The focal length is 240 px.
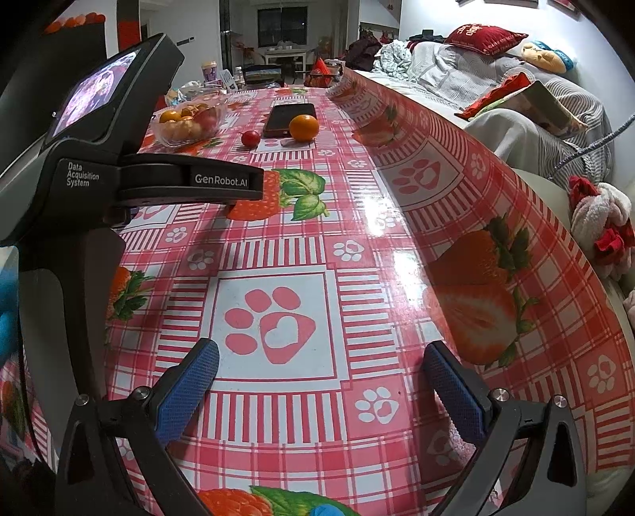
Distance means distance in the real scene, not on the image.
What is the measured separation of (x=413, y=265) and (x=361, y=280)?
3.6cm

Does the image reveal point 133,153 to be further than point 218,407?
No

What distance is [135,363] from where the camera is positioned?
3.96 inches

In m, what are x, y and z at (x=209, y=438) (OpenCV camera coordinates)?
(-0.049, 0.074, 0.082)

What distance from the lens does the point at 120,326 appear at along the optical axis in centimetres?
11.3

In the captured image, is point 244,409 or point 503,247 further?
point 503,247

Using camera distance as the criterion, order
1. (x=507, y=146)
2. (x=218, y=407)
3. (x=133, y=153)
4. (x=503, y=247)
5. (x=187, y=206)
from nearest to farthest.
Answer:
(x=133, y=153) → (x=218, y=407) → (x=503, y=247) → (x=187, y=206) → (x=507, y=146)

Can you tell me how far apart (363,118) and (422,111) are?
0.157 metres

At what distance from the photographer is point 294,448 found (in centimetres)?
8.3

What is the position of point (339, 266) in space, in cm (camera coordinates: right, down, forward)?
(1.2, -0.3, 14.6)

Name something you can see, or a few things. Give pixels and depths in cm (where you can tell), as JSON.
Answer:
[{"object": "glass bowl", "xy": [191, 137]}, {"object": "cherry tomato", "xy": [251, 138], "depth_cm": 25.0}, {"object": "black phone", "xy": [288, 118]}]

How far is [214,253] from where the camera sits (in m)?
0.152

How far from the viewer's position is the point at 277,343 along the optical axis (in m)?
0.115

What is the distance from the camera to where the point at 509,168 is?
10.1 centimetres

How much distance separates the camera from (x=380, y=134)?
262mm

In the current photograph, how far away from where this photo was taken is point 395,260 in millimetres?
149

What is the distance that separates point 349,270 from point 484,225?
0.094 meters

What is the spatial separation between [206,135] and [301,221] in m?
0.244
